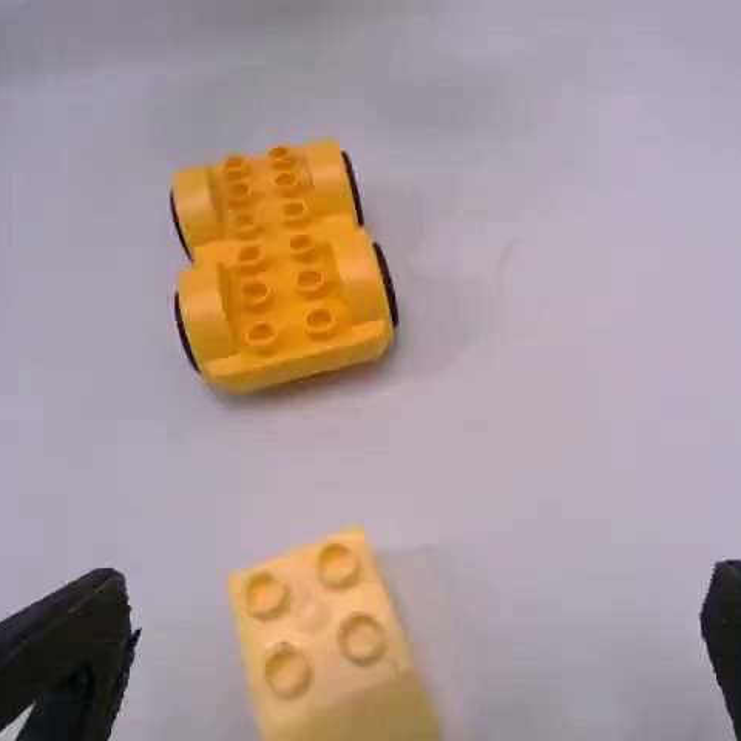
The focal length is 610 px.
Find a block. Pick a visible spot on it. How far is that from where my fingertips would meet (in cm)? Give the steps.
Where the fingertips would meet: at (420, 599), depth ≈ 9.5 cm
Block: at (324, 639), depth ≈ 12.1 cm
Forward = object depth − fingertip depth = 12.1 − 9.5 = 2.6 cm
Right of the fingertips ≈ -1.9 cm
Down from the fingertips ≈ 1.8 cm
Total distance = √(forward² + right² + down²) = √(2.6² + (-1.9)² + 1.8²) = 3.7 cm
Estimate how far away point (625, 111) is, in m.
0.254
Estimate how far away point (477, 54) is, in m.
0.286
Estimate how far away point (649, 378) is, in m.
0.177
